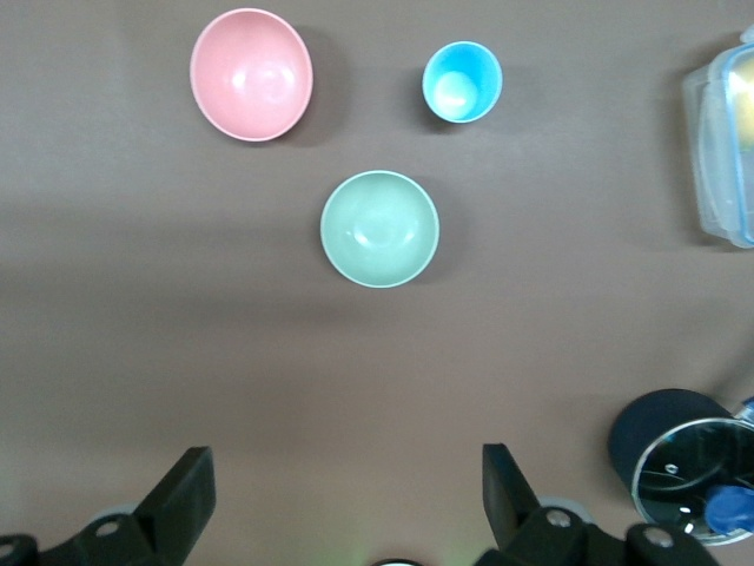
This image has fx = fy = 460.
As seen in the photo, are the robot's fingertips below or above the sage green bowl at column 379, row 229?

In the photo, the robot's fingertips are below the sage green bowl at column 379, row 229.

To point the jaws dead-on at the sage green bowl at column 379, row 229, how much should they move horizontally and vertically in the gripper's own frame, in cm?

It's 1.5 cm to the right and 8.1 cm up in the gripper's frame.

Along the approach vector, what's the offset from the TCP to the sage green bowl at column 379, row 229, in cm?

It's 41.6 cm.

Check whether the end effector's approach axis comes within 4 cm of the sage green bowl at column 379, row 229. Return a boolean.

False

